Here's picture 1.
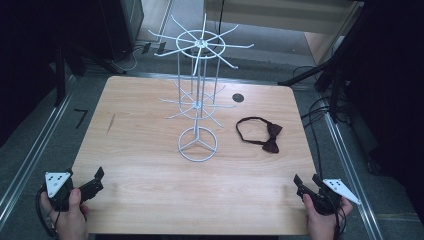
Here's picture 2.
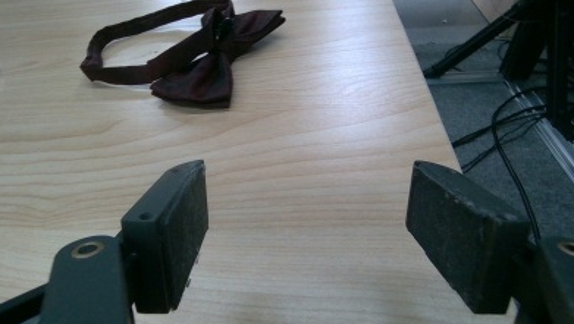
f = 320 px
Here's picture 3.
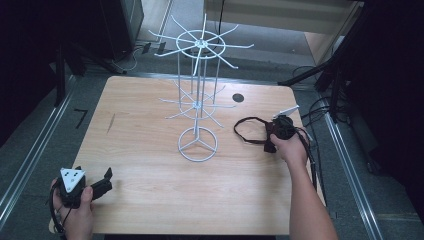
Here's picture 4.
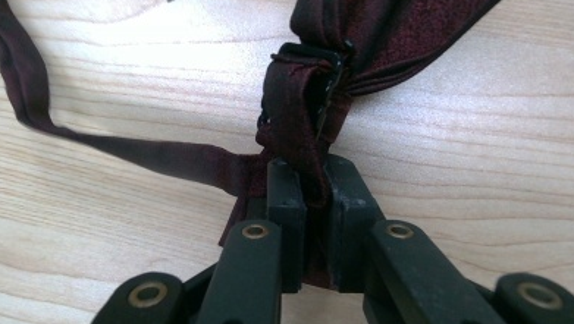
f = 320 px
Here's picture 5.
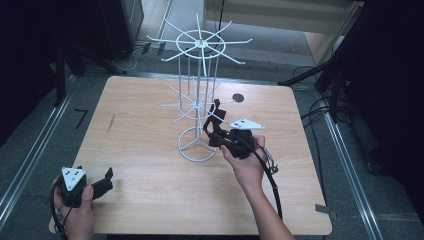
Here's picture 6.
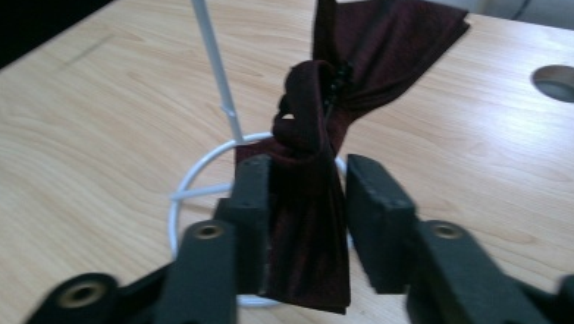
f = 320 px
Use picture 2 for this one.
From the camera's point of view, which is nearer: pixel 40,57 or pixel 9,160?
Of pixel 40,57 and pixel 9,160, the lower depth value goes to pixel 9,160.

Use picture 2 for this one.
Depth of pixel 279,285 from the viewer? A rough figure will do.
The camera sees pixel 279,285 at a depth of 125 millimeters.

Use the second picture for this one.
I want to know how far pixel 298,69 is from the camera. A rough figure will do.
Pixel 298,69 has a depth from the camera of 229 millimeters.

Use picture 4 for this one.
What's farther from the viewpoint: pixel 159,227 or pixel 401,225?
Between pixel 159,227 and pixel 401,225, the object deeper in the scene is pixel 159,227.

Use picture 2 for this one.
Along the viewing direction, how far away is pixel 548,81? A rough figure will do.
The distance between the lens and pixel 548,81 is 956 millimeters.

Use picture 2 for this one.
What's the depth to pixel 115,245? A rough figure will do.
The camera is separated from pixel 115,245 by 65 millimeters.

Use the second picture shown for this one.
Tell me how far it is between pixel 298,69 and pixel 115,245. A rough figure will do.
Taking depth into account, pixel 298,69 and pixel 115,245 are 189 millimeters apart.

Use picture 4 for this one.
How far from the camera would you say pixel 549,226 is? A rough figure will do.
From where the picture was taken, pixel 549,226 is about 106 millimeters away.

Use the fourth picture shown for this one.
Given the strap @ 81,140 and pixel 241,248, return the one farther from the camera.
Comparing pixel 241,248 and the strap @ 81,140, the more distant object is the strap @ 81,140.

